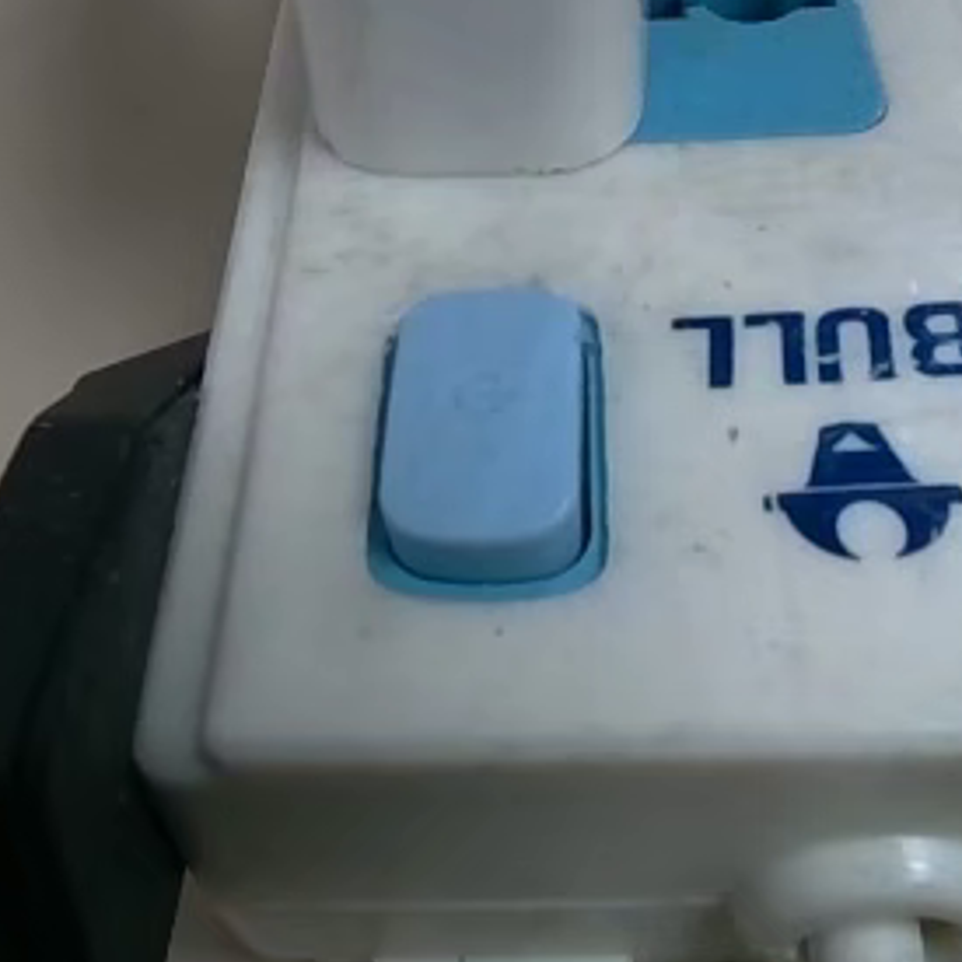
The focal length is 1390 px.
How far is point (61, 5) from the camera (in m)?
0.17
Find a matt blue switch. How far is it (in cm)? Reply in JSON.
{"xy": [487, 446], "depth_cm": 7.4}
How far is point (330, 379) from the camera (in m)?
0.08
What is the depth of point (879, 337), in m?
0.08
